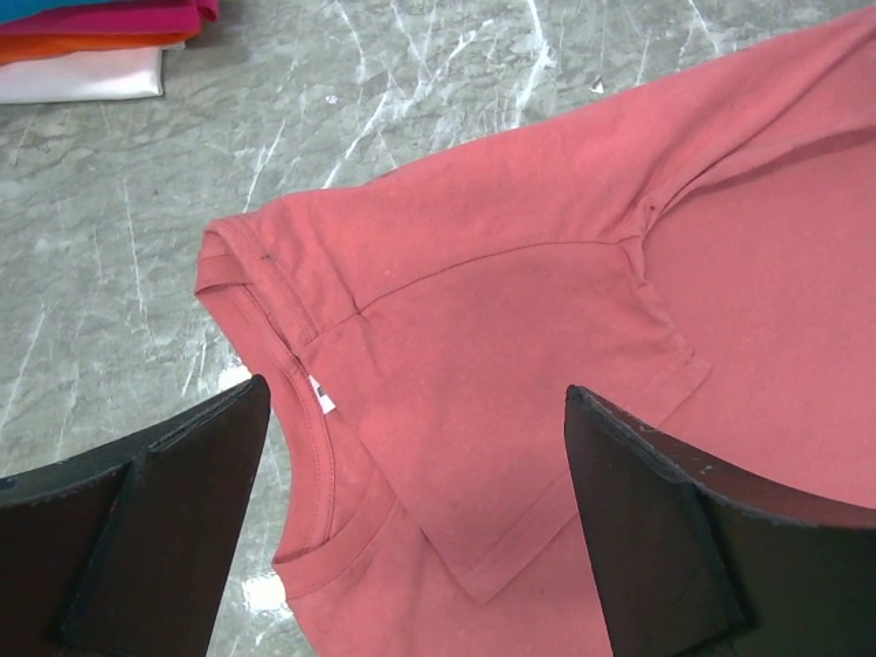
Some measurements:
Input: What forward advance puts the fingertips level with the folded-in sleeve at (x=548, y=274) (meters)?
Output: 0.156
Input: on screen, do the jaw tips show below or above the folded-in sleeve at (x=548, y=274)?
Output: below
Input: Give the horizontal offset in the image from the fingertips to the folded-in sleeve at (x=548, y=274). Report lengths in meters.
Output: right by 0.072
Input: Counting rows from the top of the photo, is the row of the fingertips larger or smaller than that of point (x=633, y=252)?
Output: larger
